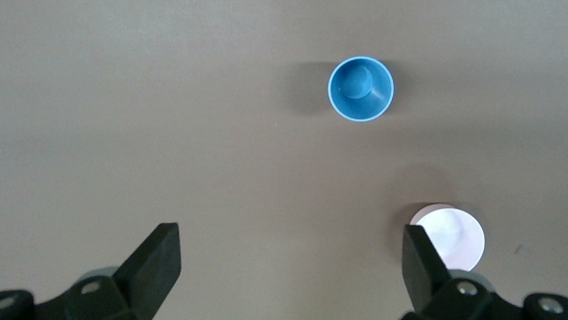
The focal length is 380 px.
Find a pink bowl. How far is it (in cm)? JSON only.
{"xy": [451, 237], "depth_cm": 61.3}
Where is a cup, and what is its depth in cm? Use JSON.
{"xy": [361, 88], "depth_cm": 57.9}
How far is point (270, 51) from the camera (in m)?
0.58
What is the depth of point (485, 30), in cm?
57.1
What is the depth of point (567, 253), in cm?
62.5
